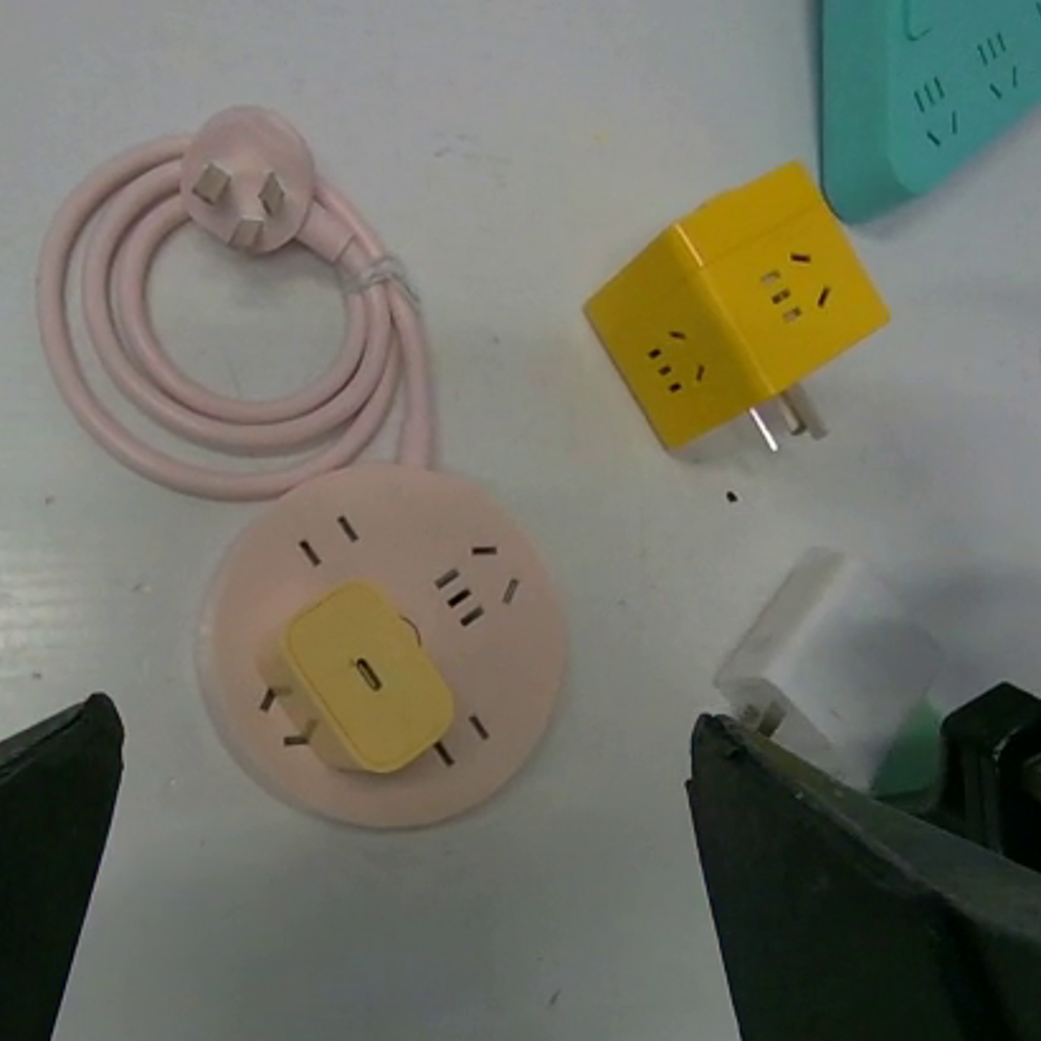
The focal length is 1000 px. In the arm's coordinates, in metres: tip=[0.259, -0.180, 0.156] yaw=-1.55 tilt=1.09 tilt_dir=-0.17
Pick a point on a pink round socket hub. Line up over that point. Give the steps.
Pink round socket hub: at (421, 533)
Going straight down, the gripper lands at: (263, 755)
Offset right in the image ≈ 0.041 m
Offset up in the image ≈ 0.062 m
Image right, in the arm's axes = (cos(yaw), sin(yaw)) = (cos(-1.55), sin(-1.55)) = (0.021, -1.000)
Image up, in the arm's axes = (-sin(yaw), cos(yaw)) = (1.000, 0.021)
Move = offset right × image right + offset up × image up = 0.041 × (0.021, -1.000) + 0.062 × (1.000, 0.021) = (0.063, -0.040) m
Goal = tip + move = (0.259, -0.180) + (0.063, -0.040) = (0.322, -0.220) m
Distance to move = √(0.063² + (-0.040)²) = 0.075 m
Lined up already (within 0.02 m)? 0.075 ≥ 0.02, so no
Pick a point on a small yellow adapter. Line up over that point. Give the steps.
Small yellow adapter: at (348, 669)
Going straight down, the gripper lands at: (263, 755)
Offset right in the image ≈ 0.011 m
Offset up in the image ≈ 0.018 m
Image right, in the arm's axes = (cos(yaw), sin(yaw)) = (cos(-1.55), sin(-1.55)) = (0.021, -1.000)
Image up, in the arm's axes = (-sin(yaw), cos(yaw)) = (1.000, 0.021)
Move = offset right × image right + offset up × image up = 0.011 × (0.021, -1.000) + 0.018 × (1.000, 0.021) = (0.018, -0.011) m
Goal = tip + move = (0.259, -0.180) + (0.018, -0.011) = (0.277, -0.191) m
Distance to move = √(0.018² + (-0.011)²) = 0.021 m
Lined up already (within 0.02 m)? 0.021 ≥ 0.02, so no
